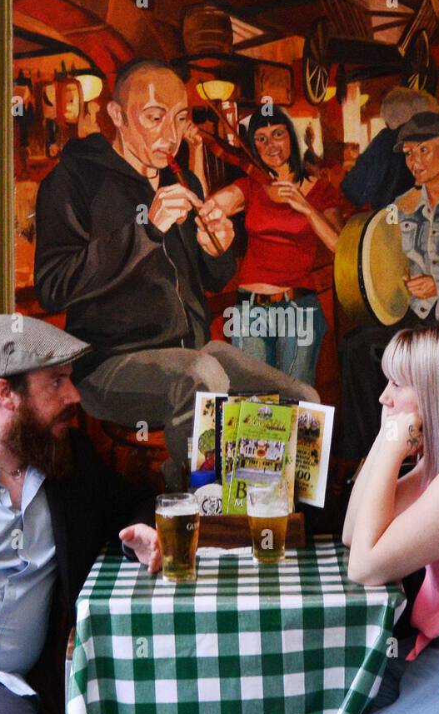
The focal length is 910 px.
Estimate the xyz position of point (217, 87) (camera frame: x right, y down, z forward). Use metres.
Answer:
(0.00, -0.79, 2.67)

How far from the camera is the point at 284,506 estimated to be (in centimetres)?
222

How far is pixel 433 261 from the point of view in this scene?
266 cm

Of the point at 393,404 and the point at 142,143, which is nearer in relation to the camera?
the point at 393,404

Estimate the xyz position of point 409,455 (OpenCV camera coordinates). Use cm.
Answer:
(50, 26, 237)

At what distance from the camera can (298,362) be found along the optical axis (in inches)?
106

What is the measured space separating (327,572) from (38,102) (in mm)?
1588

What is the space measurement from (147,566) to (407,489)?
26.6 inches

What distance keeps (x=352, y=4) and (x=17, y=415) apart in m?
1.51

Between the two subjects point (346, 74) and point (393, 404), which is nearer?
point (393, 404)

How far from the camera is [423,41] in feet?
8.61

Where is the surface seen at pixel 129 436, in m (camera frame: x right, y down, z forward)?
(-0.27, 0.24, 2.72)

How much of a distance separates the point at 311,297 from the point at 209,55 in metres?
0.77

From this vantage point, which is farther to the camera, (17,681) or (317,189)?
(317,189)

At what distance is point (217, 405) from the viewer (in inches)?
105

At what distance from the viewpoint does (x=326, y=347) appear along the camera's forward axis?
8.84 feet

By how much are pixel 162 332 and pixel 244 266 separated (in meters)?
0.31

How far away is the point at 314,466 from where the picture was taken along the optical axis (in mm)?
2618

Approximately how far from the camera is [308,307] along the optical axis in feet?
8.84

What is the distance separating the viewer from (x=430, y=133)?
263 centimetres

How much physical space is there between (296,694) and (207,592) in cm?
29
